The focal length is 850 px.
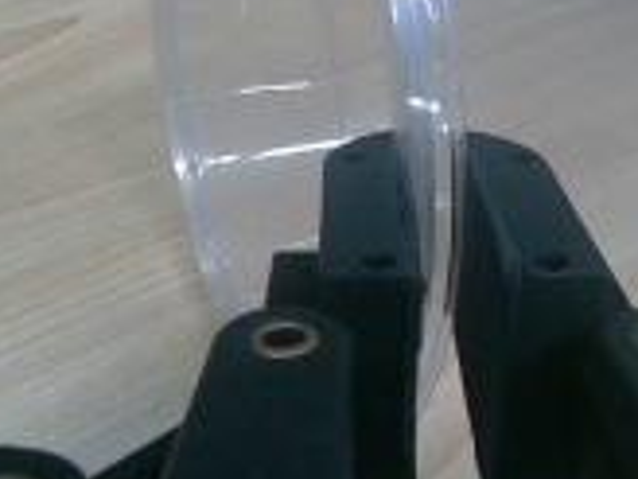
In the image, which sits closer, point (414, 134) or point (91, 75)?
point (414, 134)

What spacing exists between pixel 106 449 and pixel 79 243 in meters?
0.052

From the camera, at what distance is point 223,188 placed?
206 millimetres

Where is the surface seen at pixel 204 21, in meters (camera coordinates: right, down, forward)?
(-0.027, -0.052, 0.198)

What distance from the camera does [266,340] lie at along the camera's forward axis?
76 millimetres

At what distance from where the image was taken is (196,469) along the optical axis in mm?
61

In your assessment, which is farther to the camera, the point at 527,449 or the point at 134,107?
the point at 134,107

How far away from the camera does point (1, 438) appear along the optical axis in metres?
0.175

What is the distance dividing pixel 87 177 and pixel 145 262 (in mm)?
30

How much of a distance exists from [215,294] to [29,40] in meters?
0.102

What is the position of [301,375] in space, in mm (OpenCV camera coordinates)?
(-1, 11, 70)

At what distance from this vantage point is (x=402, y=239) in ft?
0.284

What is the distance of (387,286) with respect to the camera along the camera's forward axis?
0.265ft

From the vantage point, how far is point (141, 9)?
9.86 inches

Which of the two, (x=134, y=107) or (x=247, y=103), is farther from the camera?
(x=134, y=107)

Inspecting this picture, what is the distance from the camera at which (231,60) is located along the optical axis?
201mm

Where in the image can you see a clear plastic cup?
(441,44)

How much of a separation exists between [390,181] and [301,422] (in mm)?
41
